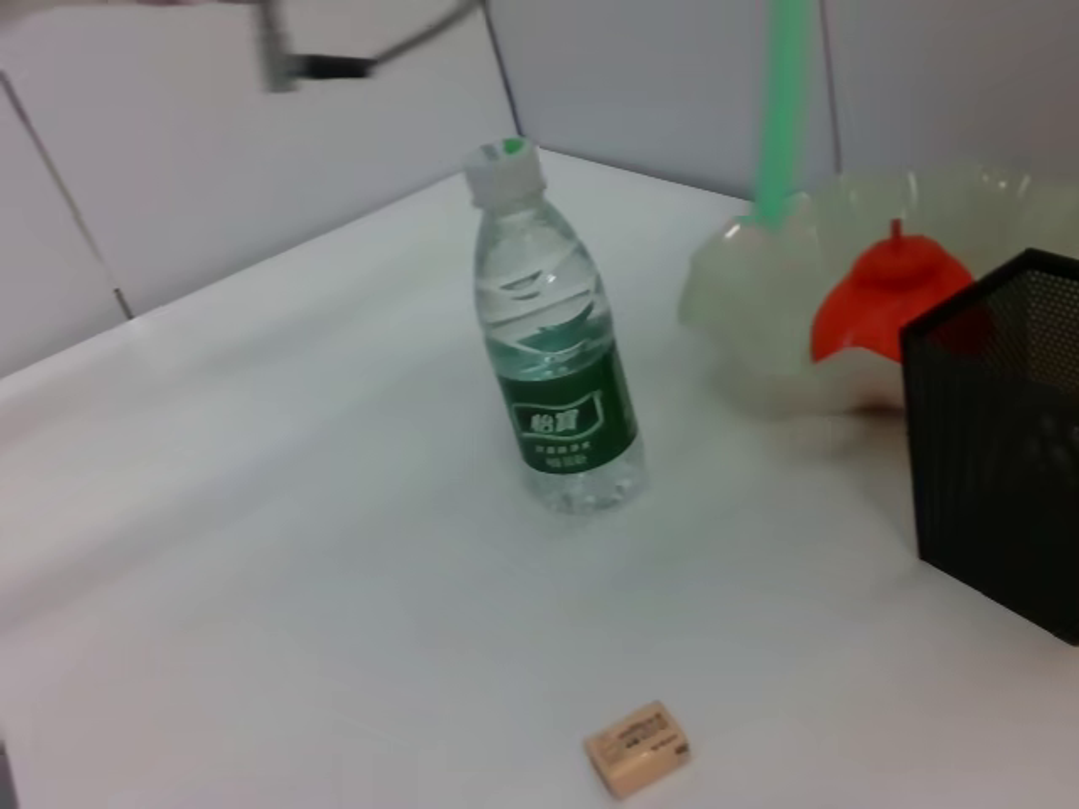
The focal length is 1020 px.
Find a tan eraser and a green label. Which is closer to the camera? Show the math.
Tan eraser: pixel (631, 754), depth: about 36.1 cm
Green label: pixel (575, 422), depth: about 46.6 cm
Depths: 36.1 < 46.6
Closer to the camera: tan eraser
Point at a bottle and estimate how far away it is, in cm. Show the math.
Pixel: (542, 302)
Opposite edges: (497, 144), (598, 509)
Span in pixels = sqrt((598 - 497)^2 + (509 - 144)^2) = 379 px
Real span: about 17.8 cm
Depth = focal length * real span / span in pixels = 1020 * 17.8 / 379 = 47.9 cm
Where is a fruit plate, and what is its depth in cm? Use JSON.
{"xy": [759, 285], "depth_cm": 59.4}
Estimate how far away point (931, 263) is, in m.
0.49
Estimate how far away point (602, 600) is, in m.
0.45
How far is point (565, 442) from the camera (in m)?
0.47
